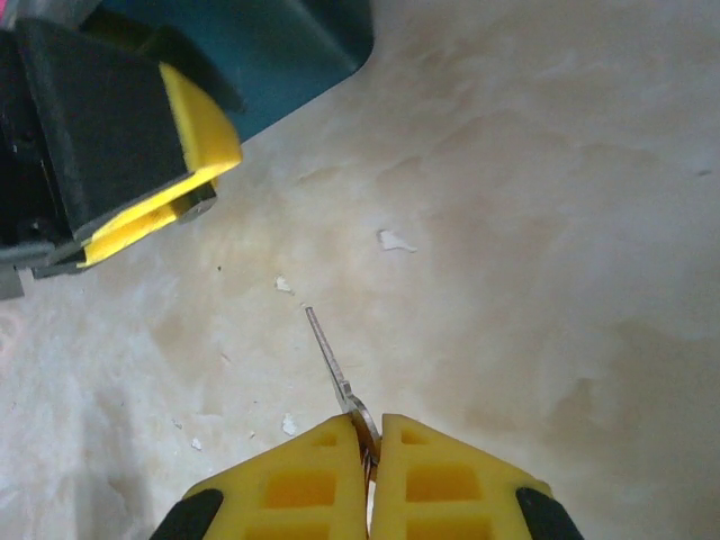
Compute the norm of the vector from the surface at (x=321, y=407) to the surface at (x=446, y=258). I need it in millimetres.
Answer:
A straight line from the surface at (x=321, y=407) to the surface at (x=446, y=258) would be 69 mm long.
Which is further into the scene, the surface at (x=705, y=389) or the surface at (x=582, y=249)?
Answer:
Seen from the camera, of the surface at (x=705, y=389) and the surface at (x=582, y=249) the further one is the surface at (x=582, y=249).
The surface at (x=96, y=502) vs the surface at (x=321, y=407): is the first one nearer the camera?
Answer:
no
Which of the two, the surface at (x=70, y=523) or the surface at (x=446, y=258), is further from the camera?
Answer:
Of the surface at (x=70, y=523) and the surface at (x=446, y=258), the one with the larger depth is the surface at (x=70, y=523).
